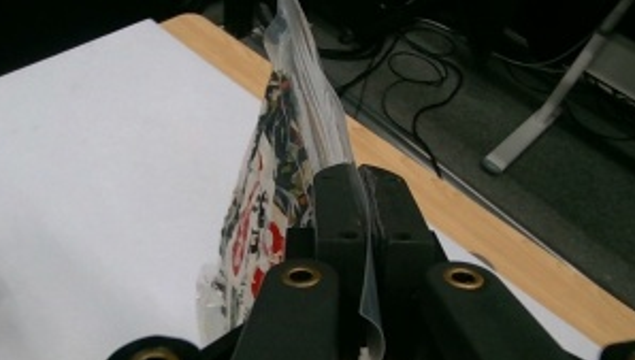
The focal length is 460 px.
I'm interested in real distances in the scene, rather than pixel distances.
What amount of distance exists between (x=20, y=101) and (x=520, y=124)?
59.92 inches

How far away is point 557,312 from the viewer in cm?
46.3

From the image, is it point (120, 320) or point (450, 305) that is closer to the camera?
point (450, 305)

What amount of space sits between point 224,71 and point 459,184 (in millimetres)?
964

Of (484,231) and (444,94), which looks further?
(444,94)

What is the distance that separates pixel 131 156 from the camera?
48.7 centimetres

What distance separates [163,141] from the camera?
1.664 ft

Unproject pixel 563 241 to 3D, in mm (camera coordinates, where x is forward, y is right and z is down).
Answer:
(1320, 703, 177)

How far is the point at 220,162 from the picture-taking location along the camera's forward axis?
0.499 metres

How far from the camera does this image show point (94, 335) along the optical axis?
1.212 feet

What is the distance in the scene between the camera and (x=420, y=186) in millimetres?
545

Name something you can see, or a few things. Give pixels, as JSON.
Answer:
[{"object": "bag", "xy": [275, 197]}]

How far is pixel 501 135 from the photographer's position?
1.572 metres

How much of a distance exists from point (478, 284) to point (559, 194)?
1.545 metres

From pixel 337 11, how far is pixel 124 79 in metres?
1.328

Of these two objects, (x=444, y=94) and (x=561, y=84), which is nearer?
(x=561, y=84)

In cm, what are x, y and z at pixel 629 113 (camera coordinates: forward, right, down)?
(175.4, 118.2, -25.0)

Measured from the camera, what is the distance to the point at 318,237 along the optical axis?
82mm
